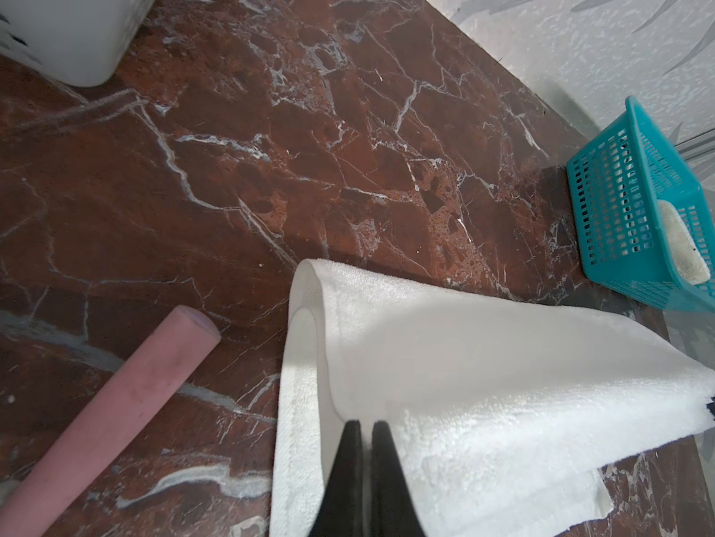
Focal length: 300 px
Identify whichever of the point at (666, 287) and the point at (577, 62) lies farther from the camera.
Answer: the point at (577, 62)
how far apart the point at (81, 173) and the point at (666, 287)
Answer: roughly 0.572 metres
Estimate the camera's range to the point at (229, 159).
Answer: roughly 0.203 metres
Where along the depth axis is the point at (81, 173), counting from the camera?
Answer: roughly 0.162 metres
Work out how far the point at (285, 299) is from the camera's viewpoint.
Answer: roughly 0.201 metres
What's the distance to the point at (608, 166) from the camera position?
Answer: roughly 0.412 metres
